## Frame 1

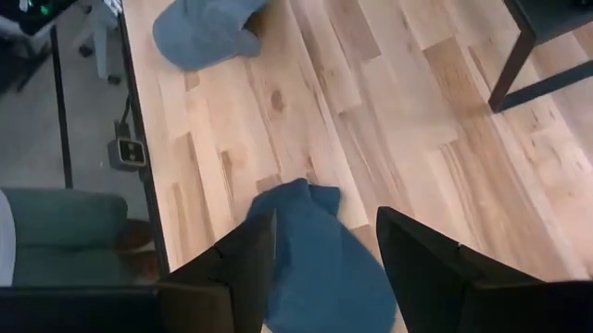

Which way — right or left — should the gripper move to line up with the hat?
left
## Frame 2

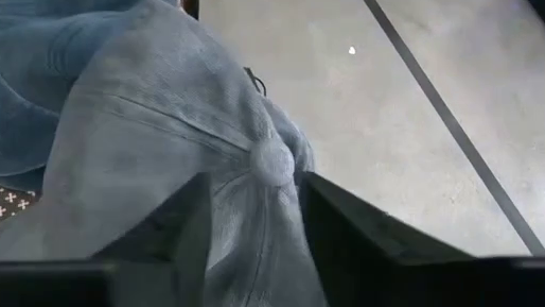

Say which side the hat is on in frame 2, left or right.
left
